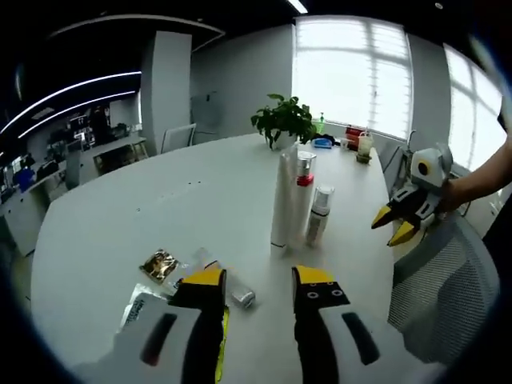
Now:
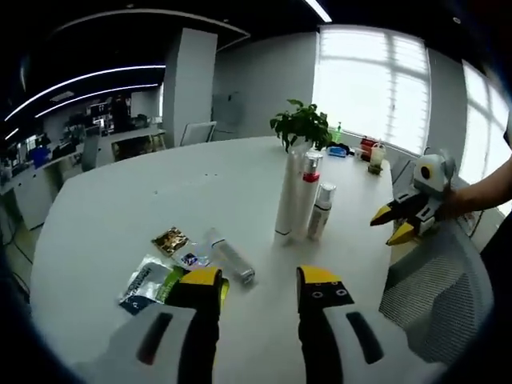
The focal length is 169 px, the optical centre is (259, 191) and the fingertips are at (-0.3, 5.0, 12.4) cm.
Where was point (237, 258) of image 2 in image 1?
[233, 279]
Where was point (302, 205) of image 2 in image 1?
[297, 210]
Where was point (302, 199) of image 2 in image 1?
[297, 204]
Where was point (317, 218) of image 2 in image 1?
[315, 225]
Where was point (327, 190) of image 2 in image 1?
[325, 193]
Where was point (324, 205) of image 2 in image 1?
[322, 210]
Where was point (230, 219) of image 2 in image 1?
[220, 233]
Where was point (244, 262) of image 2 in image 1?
[242, 283]
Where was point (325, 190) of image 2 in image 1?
[322, 194]
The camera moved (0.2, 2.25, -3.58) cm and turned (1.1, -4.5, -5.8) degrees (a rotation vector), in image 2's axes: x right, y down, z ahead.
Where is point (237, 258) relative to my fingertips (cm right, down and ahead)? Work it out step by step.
Match in image 1: (233, 279)
Lens distortion: too large to triangulate
Depth ≈ 24.4 cm
Right of the camera ≈ -3.4 cm
Down from the camera ≈ 10.2 cm
Offset = (right, down, depth) - fingertips = (-3.4, 10.2, 24.4) - (-0.3, 5.0, 12.4) = (-3.1, 5.2, 12.0) cm
Would closing now pinch that exact spot? no
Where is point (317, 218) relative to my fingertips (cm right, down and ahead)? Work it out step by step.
Match in image 1: (315, 225)
Lens distortion: small
Without the rotation = (315, 225) rotated by (-1.1, 4.5, 5.8) degrees = (326, 236)
Shift in y = 236 - 218 = 18 px
Pixels from centre = 236 - 191 = 45 px
Depth = (focal length * move down - pixels from centre * move ahead) / shift = (169 * 2.25 - 45 * (-3.58)) / 18 = (380.25 - (-161.1)) / 18 = 541.35 / 18 = 30.1 cm
Right of the camera ≈ 10.8 cm
Down from the camera ≈ 4.9 cm
Offset = (right, down, depth) - fingertips = (10.8, 4.9, 30.1) - (-0.3, 5.0, 12.4) = (11.1, -0.1, 17.7) cm
Would closing now pinch that exact spot? no
